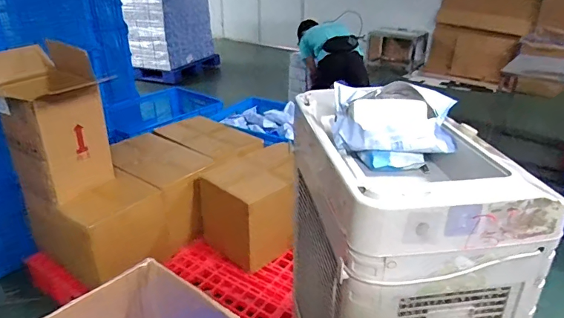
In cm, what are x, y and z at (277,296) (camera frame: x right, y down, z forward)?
(-1.7, 58.7, 178.6)

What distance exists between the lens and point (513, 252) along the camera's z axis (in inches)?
27.48

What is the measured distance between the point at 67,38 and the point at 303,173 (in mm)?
1797

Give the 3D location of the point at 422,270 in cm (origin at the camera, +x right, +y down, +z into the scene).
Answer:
(22.9, 18.1, 68.1)

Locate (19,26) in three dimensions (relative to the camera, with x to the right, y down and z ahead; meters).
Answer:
(-1.295, -0.654, 2.069)

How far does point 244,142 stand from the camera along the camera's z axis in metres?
2.22

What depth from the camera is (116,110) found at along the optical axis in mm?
2489

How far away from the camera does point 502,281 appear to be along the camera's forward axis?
73.6cm

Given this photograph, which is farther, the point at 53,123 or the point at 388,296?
the point at 53,123

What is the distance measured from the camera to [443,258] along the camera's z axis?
676mm

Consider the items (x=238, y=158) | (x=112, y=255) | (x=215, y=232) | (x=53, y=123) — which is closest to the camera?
(x=53, y=123)

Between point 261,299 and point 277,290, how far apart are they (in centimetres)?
8.2

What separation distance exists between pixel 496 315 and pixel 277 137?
1.86m

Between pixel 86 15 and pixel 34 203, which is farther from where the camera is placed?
pixel 86 15

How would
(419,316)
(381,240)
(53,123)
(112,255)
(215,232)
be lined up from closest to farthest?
1. (381,240)
2. (419,316)
3. (53,123)
4. (112,255)
5. (215,232)

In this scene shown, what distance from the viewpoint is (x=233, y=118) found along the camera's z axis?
2545 millimetres

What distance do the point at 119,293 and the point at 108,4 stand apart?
2347 mm

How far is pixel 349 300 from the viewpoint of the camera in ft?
2.39

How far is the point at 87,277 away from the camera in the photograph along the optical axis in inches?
68.23

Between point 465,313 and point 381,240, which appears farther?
point 465,313

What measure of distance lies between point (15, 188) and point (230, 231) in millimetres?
1068

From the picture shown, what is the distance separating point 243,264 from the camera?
1.91 metres

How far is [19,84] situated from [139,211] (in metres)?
0.68
